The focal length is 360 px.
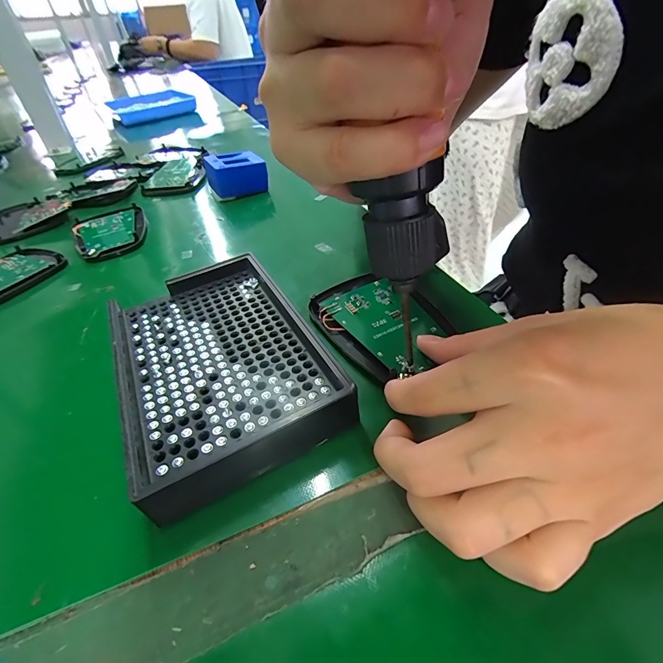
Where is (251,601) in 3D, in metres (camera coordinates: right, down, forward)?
(-0.026, 0.088, 0.118)

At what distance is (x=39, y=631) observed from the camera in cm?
11.8

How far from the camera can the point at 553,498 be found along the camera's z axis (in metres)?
0.106

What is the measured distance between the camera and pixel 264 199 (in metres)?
0.372

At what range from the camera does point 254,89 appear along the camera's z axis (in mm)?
1560

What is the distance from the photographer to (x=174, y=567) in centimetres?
12.9

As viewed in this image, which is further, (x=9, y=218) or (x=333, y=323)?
(x=9, y=218)

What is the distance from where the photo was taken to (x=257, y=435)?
137 mm

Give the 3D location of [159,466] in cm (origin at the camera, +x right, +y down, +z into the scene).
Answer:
(-6.7, 5.3, 14.3)

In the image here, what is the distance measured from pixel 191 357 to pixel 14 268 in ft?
0.741

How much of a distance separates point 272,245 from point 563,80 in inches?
8.20

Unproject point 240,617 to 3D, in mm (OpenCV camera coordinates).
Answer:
(-29, 91, 115)

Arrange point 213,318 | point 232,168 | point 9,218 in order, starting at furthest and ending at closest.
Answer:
point 9,218 → point 232,168 → point 213,318

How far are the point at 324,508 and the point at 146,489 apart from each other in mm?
64

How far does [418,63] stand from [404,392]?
4.10 inches

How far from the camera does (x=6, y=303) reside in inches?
10.64

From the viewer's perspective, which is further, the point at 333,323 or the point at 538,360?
the point at 333,323

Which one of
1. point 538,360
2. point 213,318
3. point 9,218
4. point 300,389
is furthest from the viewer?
point 9,218

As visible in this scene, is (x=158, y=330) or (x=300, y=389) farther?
(x=158, y=330)

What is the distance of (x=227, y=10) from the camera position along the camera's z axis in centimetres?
193.4

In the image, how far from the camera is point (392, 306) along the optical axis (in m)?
0.214

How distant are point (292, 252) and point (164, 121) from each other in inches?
25.84

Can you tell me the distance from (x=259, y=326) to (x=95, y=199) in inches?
12.76
